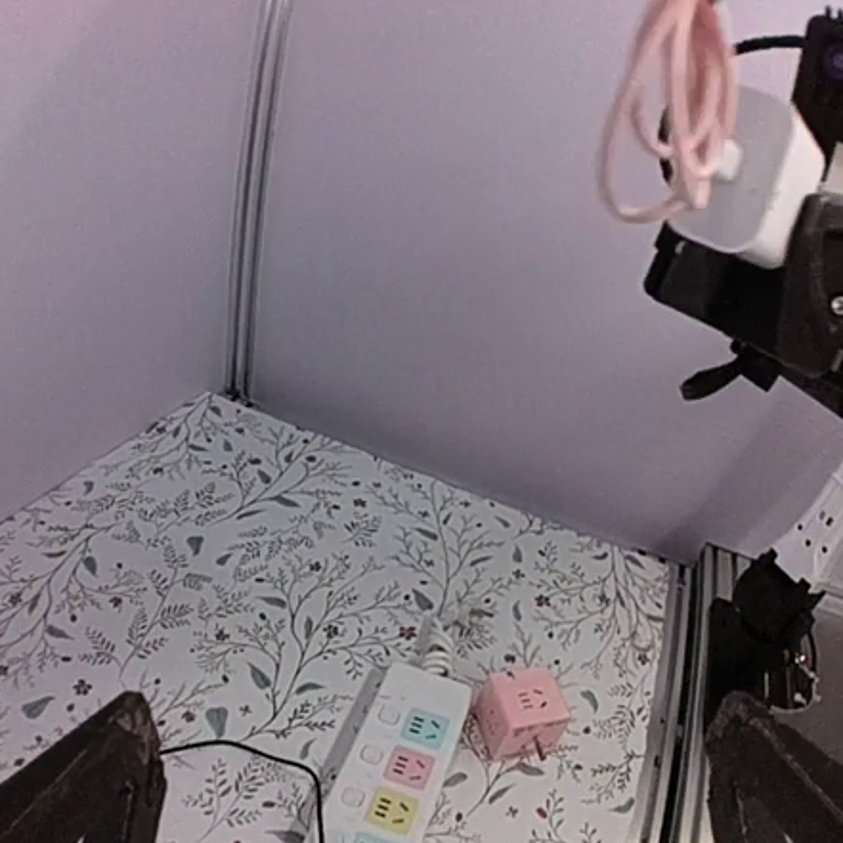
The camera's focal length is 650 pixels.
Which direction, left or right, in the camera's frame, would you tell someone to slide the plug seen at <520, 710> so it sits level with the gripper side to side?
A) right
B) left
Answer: B
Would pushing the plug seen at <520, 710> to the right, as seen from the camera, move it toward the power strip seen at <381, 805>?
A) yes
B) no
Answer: B
